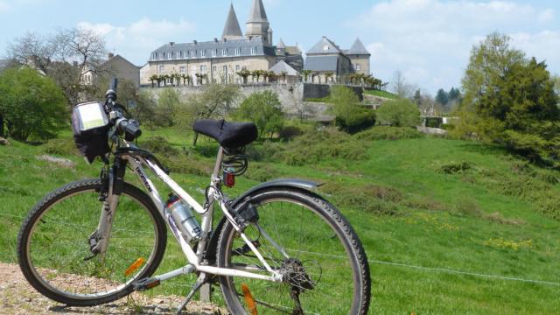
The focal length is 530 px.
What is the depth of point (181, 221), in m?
3.764
